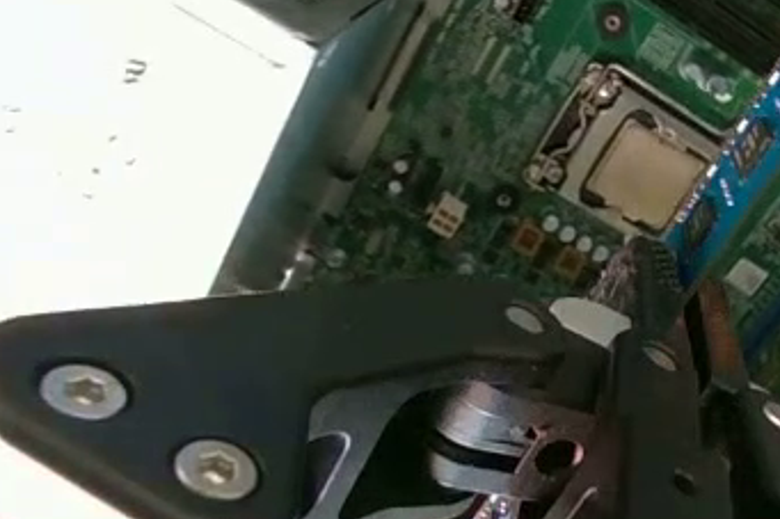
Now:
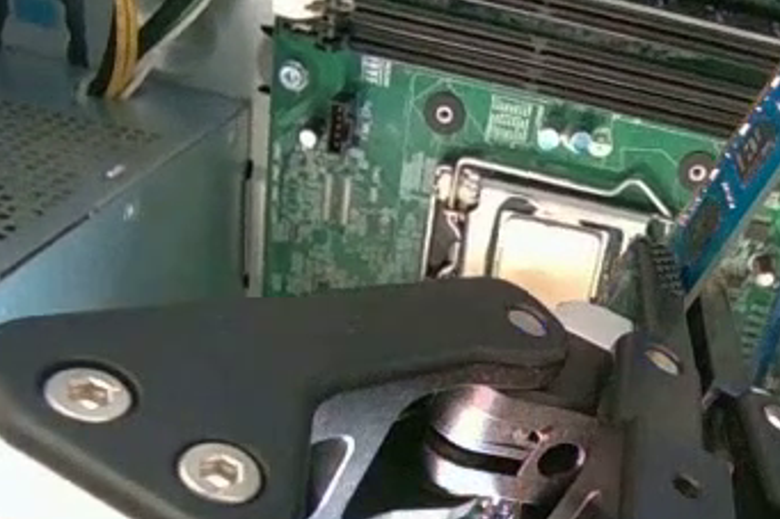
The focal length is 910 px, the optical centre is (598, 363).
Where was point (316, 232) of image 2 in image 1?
[462, 82]
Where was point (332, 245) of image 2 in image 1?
[471, 98]
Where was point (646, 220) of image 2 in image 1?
hidden
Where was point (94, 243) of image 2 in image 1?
[374, 21]
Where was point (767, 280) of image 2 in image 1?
out of view
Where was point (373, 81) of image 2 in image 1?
out of view
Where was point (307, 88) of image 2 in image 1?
out of view
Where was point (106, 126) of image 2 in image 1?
out of view
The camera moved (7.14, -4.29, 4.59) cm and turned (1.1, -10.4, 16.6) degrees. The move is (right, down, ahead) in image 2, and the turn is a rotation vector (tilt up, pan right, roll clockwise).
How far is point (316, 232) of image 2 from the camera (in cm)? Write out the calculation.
Match in image 1: (462, 82)
Lens distortion: small
Without the rotation = (462, 82) rotated by (-1.1, 10.4, -16.6) degrees = (556, 131)
Shift in x = 556 − 316 = 240 px
Pixels from centre = 556 − 598 = -42 px
Depth = (focal length × move right − pixels from centre × move ahead) ÷ shift = (910 × 7.14 − (-42) × 4.59) ÷ 240 = (6497.4 − (-192.78)) ÷ 240 = 6690.18 ÷ 240 = 27.9 cm
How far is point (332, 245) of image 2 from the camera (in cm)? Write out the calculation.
Match in image 1: (471, 98)
Lens distortion: small
Without the rotation = (471, 98) rotated by (-1.1, 10.4, -16.6) degrees = (569, 143)
Shift in x = 569 − 332 = 237 px
Pixels from centre = 569 − 598 = -29 px
Depth = (focal length × move right − pixels from centre × move ahead) ÷ shift = (910 × 7.14 − (-29) × 4.59) ÷ 237 = (6497.4 − (-133.11)) ÷ 237 = 6630.51 ÷ 237 = 28.0 cm
